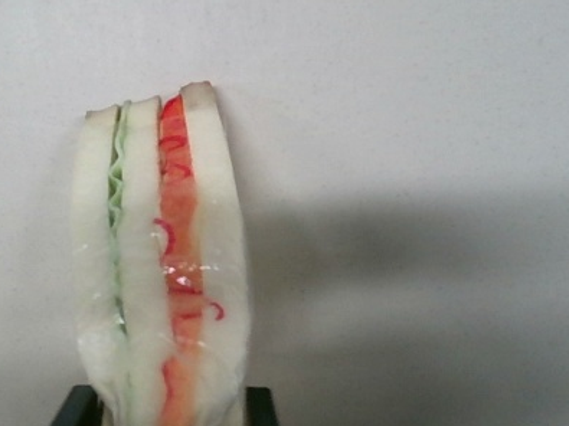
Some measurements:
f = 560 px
Is the tray seen at 437,61 to your left, gripper-wise? Reply YES or NO.
NO
camera to the tray seen at 437,61 distance pls
[inches]
Approximately 7.6 inches
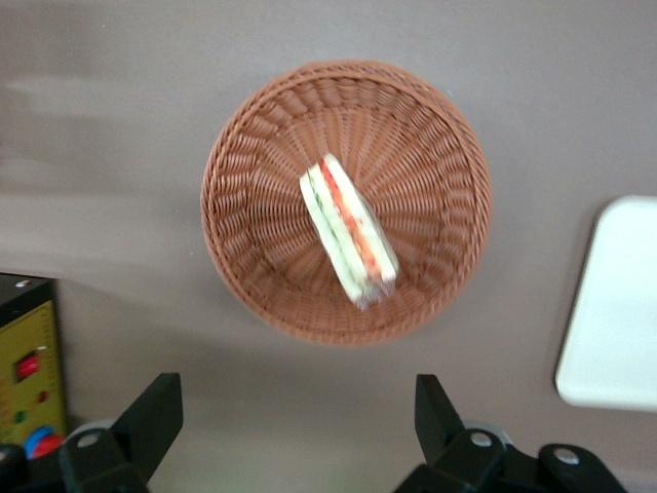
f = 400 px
Is the basket seen at 407,148 to your left, gripper-wise? Reply YES or NO.
NO
camera to the basket seen at 407,148 distance pls
[inches]
Approximately 16.5 inches
